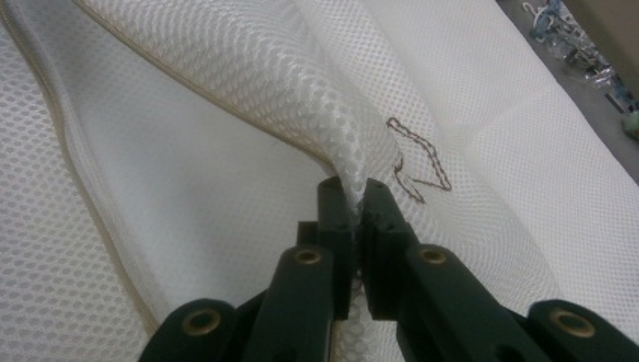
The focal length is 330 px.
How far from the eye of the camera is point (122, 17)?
0.135 metres

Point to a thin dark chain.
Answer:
(428,153)

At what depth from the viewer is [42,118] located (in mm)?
147

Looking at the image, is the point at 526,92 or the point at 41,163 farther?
the point at 526,92

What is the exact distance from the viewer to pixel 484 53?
31.0cm

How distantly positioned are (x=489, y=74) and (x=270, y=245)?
0.861 feet

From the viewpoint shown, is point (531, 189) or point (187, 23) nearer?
point (187, 23)

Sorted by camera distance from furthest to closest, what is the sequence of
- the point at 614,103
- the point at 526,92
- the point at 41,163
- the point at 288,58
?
1. the point at 614,103
2. the point at 526,92
3. the point at 41,163
4. the point at 288,58

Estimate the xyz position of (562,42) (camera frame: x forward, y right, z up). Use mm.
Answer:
(1640, 1232, 696)

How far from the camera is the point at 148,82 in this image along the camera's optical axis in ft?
0.570

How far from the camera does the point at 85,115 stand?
15.8cm

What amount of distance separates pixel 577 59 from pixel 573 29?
150mm

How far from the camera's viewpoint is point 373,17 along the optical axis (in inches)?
9.88

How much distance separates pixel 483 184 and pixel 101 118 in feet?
0.809

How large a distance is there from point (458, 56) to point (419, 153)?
12.7 cm

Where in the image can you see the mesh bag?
(226, 83)

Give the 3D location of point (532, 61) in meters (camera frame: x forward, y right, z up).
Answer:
(0.335, 0.221, 0.124)

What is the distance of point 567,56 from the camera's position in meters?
1.650

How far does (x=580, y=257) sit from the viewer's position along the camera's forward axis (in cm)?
25.7
